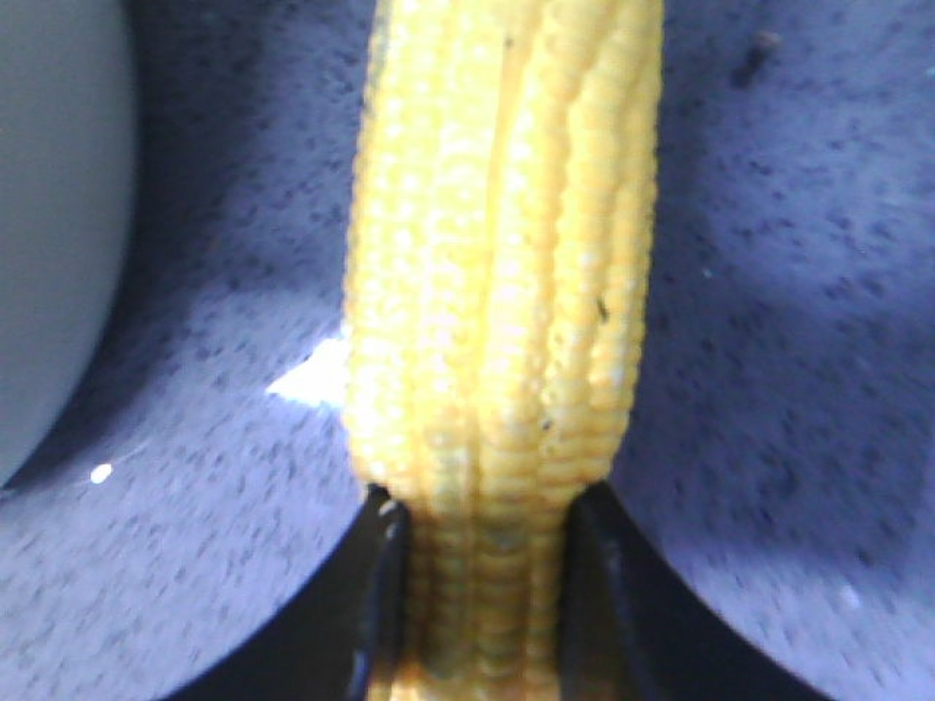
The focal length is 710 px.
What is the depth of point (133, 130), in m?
0.160
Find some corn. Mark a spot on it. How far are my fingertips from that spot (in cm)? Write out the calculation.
Where the fingertips would meet: pixel (477, 529), depth ≈ 11.7 cm
Corn: pixel (501, 232), depth ≈ 10.2 cm
Ahead = object depth − fingertip depth = 10.2 − 11.7 = -1.5 cm
Right of the fingertips ≈ 0.3 cm
Down from the fingertips ≈ -4.6 cm
Straight-line distance = √(ahead² + right² + down²) = √((-1.5)² + 0.3² + (-4.6)²) = 4.8 cm
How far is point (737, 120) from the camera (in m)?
0.144
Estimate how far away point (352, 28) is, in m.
0.157
